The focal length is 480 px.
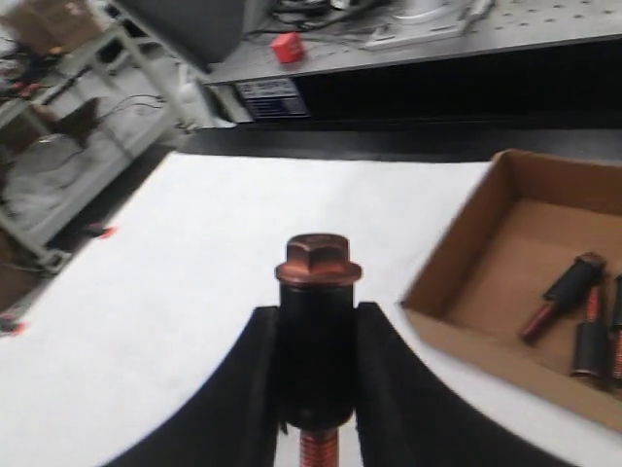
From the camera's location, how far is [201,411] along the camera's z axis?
0.261 feet

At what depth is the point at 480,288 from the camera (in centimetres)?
35.7

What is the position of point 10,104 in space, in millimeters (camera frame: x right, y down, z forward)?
(-1135, -401, 1789)

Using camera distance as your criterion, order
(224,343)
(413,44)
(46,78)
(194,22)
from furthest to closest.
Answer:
1. (46,78)
2. (194,22)
3. (413,44)
4. (224,343)

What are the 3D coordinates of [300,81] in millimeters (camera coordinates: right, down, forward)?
(-20, -181, 658)

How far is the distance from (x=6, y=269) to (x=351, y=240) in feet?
6.196

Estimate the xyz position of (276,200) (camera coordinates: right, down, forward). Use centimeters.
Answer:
(-4.5, -1.3, 56.1)

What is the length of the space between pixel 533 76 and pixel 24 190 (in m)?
2.127

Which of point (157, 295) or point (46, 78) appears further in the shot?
point (46, 78)

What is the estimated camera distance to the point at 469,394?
0.304 meters

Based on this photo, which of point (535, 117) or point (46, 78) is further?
point (46, 78)

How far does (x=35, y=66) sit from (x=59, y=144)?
0.366 m

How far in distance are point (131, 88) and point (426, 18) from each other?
2.327 m

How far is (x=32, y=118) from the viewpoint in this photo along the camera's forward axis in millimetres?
2101

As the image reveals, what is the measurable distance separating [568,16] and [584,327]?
0.333 meters

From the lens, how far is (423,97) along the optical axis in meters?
0.563

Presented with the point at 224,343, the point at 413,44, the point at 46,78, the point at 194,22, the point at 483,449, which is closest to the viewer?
the point at 483,449

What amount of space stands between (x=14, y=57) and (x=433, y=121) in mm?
1929

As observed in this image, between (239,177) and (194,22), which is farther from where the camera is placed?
(194,22)

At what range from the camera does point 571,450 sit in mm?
257

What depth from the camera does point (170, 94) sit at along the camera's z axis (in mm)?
2226

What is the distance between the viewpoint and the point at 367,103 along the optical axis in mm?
618

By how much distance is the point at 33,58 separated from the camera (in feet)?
6.343
